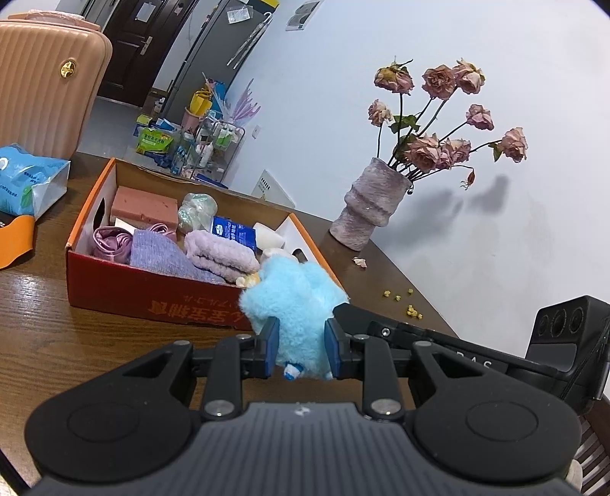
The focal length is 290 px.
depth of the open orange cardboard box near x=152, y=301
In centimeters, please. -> Looks like 24.1 centimeters.
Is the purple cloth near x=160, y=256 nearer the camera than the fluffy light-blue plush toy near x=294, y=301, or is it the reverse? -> It looks like the fluffy light-blue plush toy is nearer.
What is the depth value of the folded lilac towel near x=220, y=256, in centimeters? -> It's 34.9 centimeters away.
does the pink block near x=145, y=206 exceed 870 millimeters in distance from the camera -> no
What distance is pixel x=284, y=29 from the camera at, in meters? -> Close to 1.831 meters.
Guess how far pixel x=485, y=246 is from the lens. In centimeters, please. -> Its depth is about 66.1 centimeters.
